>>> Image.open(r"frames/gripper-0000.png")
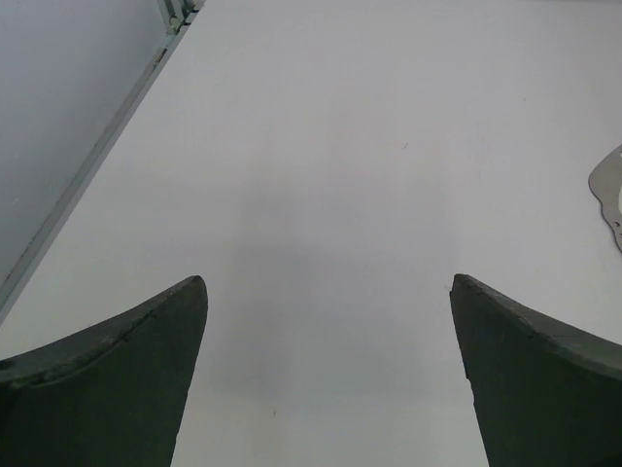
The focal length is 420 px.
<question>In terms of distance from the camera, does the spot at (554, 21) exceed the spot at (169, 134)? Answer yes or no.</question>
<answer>Yes.</answer>
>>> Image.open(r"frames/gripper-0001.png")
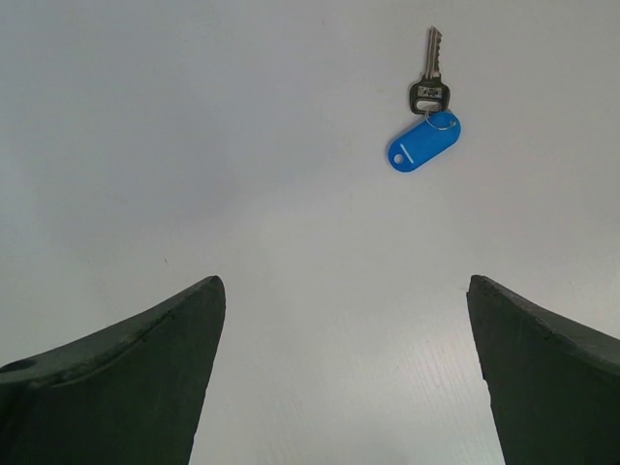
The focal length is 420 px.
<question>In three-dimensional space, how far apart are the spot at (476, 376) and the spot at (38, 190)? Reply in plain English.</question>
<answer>That's roughly 314 millimeters.</answer>
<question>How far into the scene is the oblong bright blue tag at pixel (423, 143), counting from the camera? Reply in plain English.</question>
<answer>251 millimeters from the camera.</answer>
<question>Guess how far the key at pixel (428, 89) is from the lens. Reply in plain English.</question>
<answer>I'd say 253 millimeters.</answer>
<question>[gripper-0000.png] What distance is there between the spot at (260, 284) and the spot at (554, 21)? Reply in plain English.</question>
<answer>Roughly 416 millimeters in a straight line.</answer>
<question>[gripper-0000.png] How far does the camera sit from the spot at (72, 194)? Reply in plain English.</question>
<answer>The depth is 374 millimeters.</answer>
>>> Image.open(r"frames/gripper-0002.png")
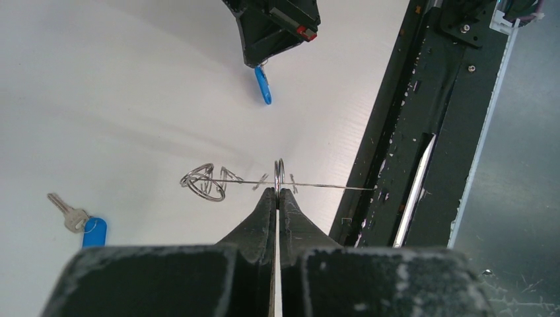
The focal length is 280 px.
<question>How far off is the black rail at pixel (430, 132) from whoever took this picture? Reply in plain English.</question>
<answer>373 millimeters or so.</answer>
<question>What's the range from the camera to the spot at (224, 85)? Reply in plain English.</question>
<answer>Looks like 343 millimeters.</answer>
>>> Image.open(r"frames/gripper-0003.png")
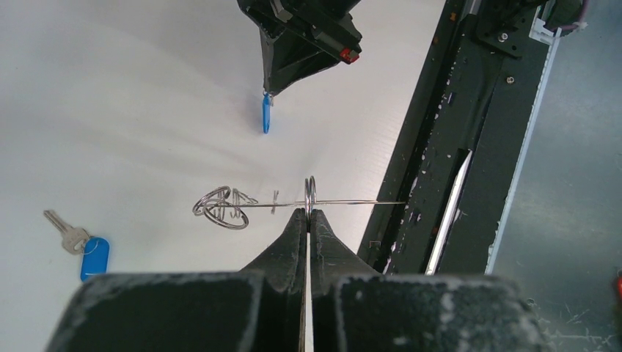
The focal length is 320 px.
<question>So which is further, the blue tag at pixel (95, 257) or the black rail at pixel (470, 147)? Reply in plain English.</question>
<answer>The black rail is further away.</answer>
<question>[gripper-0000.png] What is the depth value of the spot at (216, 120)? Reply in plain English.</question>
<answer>Roughly 367 millimeters.</answer>
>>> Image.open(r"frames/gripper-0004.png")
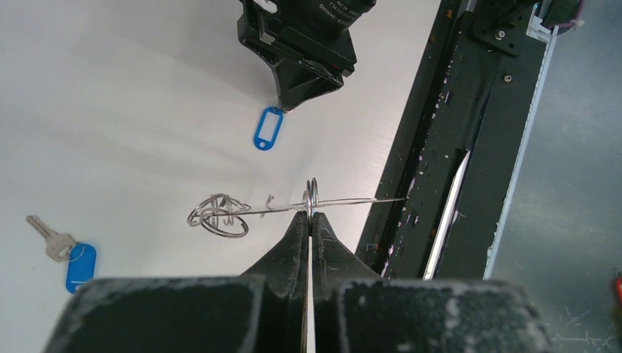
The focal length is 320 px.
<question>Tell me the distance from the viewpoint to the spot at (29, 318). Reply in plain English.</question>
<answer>It's roughly 300 millimeters from the lens.</answer>
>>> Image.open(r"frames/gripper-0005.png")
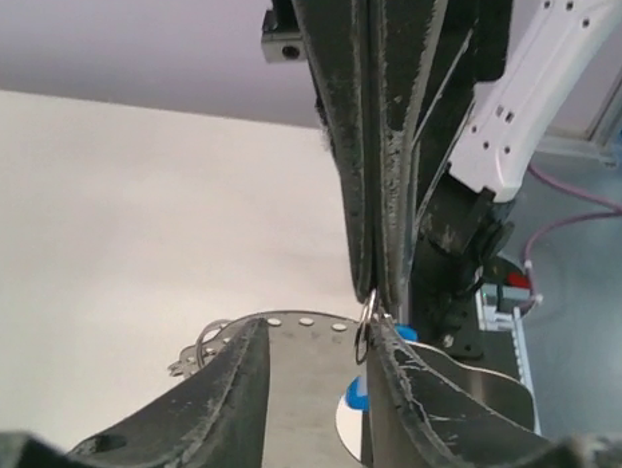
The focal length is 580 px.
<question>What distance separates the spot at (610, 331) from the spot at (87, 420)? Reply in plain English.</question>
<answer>Approximately 524 millimeters.</answer>
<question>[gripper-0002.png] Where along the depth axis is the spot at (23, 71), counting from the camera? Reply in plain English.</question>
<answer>Estimated at 313 millimeters.</answer>
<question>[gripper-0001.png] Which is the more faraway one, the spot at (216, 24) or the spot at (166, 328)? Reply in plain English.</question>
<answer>The spot at (216, 24), by depth.</answer>
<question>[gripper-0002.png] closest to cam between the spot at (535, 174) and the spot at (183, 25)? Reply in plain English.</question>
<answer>The spot at (183, 25), it seems.</answer>
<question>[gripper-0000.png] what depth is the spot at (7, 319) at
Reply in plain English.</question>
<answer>268 millimeters or so.</answer>
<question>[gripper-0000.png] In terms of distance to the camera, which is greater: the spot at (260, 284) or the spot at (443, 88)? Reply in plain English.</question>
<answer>I think the spot at (443, 88).</answer>
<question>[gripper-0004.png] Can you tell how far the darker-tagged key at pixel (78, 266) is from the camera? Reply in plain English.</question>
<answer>Maybe 304 millimeters.</answer>
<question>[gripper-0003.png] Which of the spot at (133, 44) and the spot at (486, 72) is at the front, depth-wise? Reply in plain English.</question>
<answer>It looks like the spot at (133, 44) is nearer.</answer>
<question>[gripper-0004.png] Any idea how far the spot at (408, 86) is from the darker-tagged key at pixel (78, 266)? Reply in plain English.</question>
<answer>They're about 394 millimeters apart.</answer>
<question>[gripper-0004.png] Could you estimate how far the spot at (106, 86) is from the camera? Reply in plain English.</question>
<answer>329 millimeters from the camera.</answer>
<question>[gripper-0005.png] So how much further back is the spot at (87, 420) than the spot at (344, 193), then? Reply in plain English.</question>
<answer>by 352 millimeters</answer>
